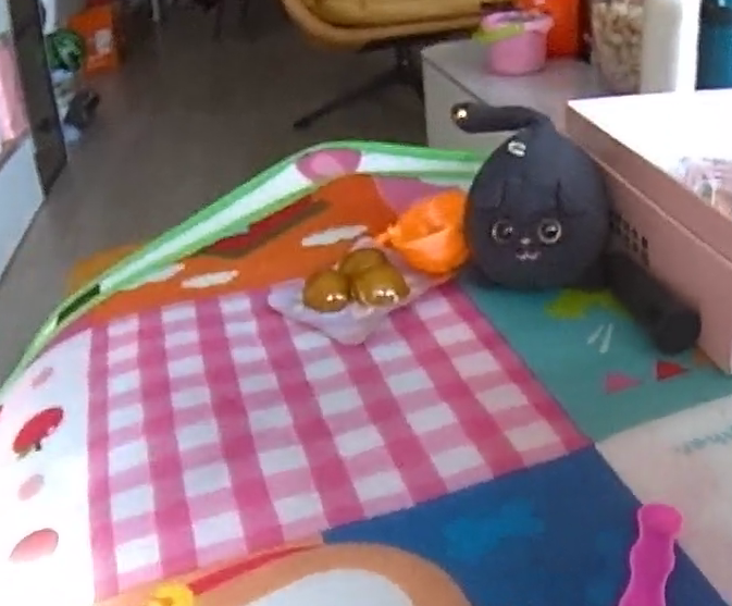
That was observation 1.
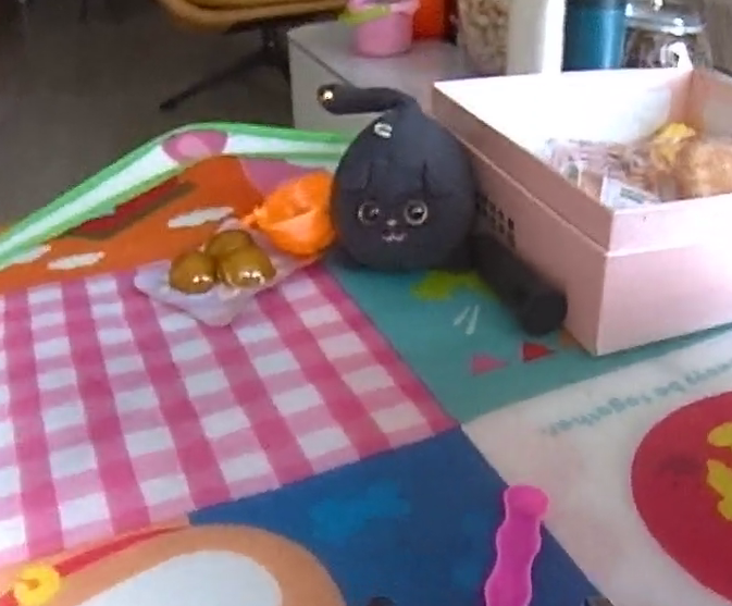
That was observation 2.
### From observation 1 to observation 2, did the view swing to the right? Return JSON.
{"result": "yes"}

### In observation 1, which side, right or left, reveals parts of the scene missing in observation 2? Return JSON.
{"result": "left"}

